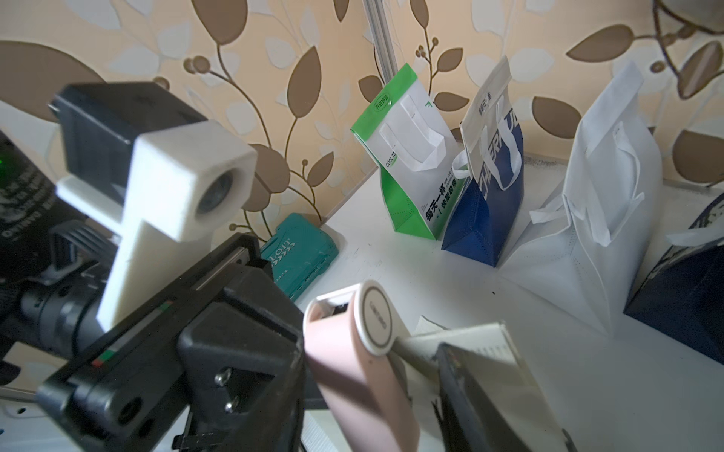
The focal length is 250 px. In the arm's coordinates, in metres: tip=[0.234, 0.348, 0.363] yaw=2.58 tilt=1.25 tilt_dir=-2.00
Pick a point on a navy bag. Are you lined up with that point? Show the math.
Navy bag: pixel (486, 209)
Where the gripper would land if it went straight down: (369, 365)
Offset right in the picture ~ 0.108 m
Offset up in the picture ~ 0.256 m
Picture right, in the arm's axes = (cos(yaw), sin(yaw)) = (cos(2.58), sin(2.58)) = (-0.846, 0.533)
Picture up, in the arm's axes = (-sin(yaw), cos(yaw)) = (-0.533, -0.846)
Move = offset right * picture right + offset up * picture up = 0.108 * (-0.846, 0.533) + 0.256 * (-0.533, -0.846) = (-0.228, -0.159) m
Goal = tip + move = (0.234, 0.348) + (-0.228, -0.159) = (0.006, 0.189) m
Distance to move = sqrt((-0.228)**2 + (-0.159)**2) = 0.278 m
Lined up (within 0.02 m)? 0.278 >= 0.02, so no
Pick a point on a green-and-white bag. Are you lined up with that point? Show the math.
Green-and-white bag: pixel (401, 129)
Where the gripper would land if it went straight down: (369, 365)
Offset right in the picture ~ 0.008 m
Offset up in the picture ~ 0.408 m
Picture right, in the arm's axes = (cos(yaw), sin(yaw)) = (cos(2.58), sin(2.58)) = (-0.846, 0.533)
Picture up, in the arm's axes = (-sin(yaw), cos(yaw)) = (-0.533, -0.846)
Move = offset right * picture right + offset up * picture up = 0.008 * (-0.846, 0.533) + 0.408 * (-0.533, -0.846) = (-0.224, -0.341) m
Goal = tip + move = (0.234, 0.348) + (-0.224, -0.341) = (0.010, 0.007) m
Distance to move = sqrt((-0.224)**2 + (-0.341)**2) = 0.408 m
Lined up (within 0.02 m)? 0.408 >= 0.02, so no
